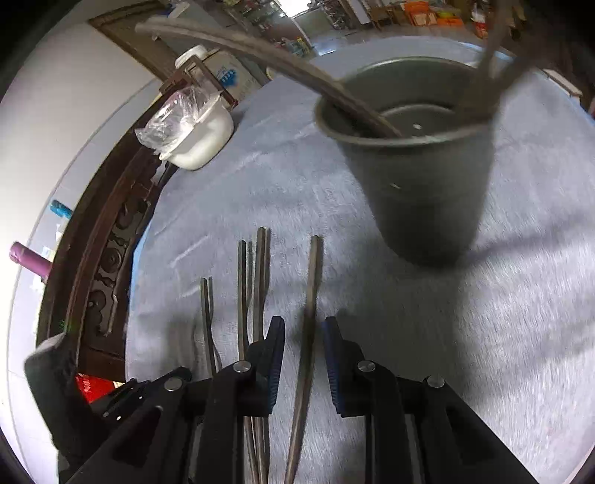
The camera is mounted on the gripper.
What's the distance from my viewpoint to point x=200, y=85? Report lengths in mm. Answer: 1059
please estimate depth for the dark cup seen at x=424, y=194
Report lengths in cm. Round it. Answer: 7
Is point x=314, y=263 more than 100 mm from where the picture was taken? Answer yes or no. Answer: Yes
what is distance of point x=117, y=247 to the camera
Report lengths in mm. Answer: 418
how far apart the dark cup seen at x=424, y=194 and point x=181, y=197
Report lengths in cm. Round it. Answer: 45
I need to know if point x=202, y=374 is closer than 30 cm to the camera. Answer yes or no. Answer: Yes
